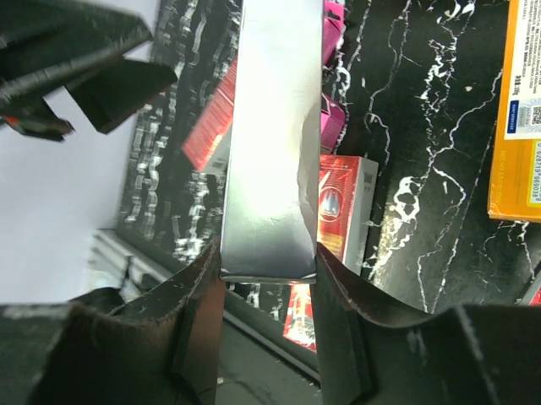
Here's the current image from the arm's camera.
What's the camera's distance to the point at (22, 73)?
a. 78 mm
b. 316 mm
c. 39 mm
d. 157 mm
d. 157 mm
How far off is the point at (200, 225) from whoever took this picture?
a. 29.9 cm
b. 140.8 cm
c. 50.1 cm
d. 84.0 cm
c. 50.1 cm
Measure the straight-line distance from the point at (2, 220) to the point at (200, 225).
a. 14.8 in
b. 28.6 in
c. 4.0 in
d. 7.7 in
a. 14.8 in
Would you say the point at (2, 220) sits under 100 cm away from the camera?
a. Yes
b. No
a. Yes
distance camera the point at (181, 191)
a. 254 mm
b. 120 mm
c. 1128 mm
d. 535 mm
d. 535 mm
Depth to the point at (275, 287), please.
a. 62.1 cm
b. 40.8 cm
b. 40.8 cm
